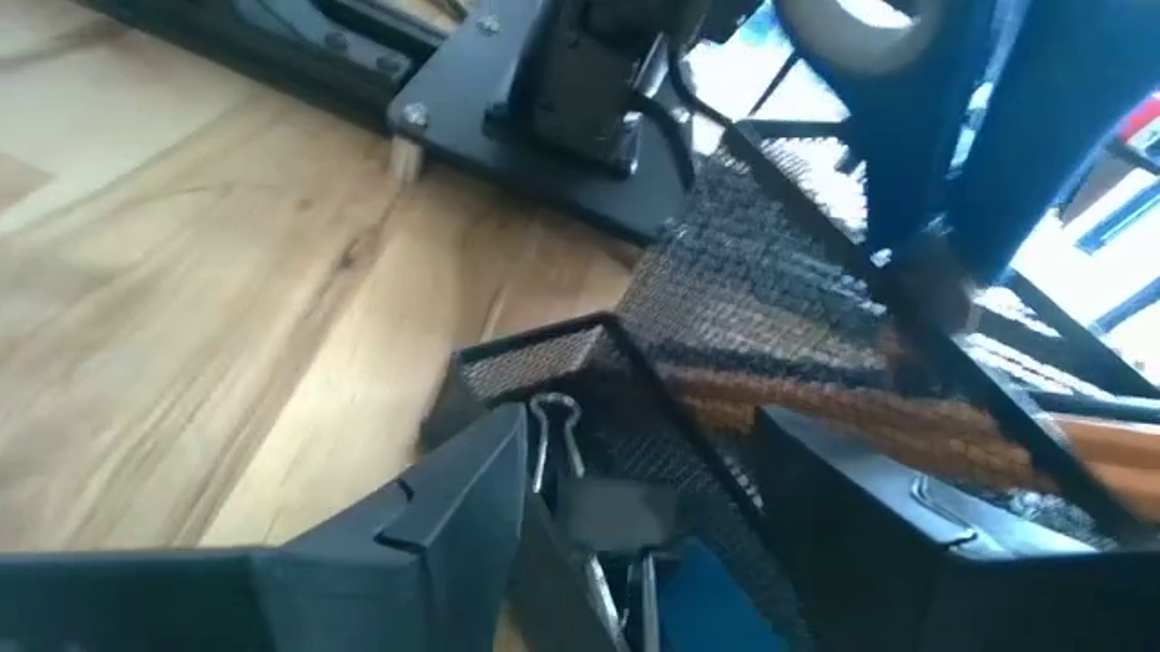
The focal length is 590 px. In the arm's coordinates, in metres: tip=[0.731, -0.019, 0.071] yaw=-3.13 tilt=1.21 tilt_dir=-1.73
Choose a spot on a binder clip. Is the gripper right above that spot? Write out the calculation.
Binder clip: pixel (579, 488)
Where the gripper would land: (569, 519)
Gap right in the picture ≈ 0.001 m
Gap up in the picture ≈ 0.007 m
Picture right, in the arm's axes = (cos(yaw), sin(yaw)) = (cos(-3.13), sin(-3.13)) = (-1.000, -0.012)
Picture up, in the arm's axes = (-sin(yaw), cos(yaw)) = (0.012, -1.000)
Move = gap right * picture right + gap up * picture up = 0.001 * (-1.000, -0.012) + 0.007 * (0.012, -1.000) = (-0.001, -0.007) m
Target = tip + move = (0.731, -0.019) + (-0.001, -0.007) = (0.730, -0.026) m
Distance to move = sqrt((-0.001)^2 + (-0.007)^2) = 0.007 m
Lined up (within 0.02 m)? 0.007 < 0.02, so yes
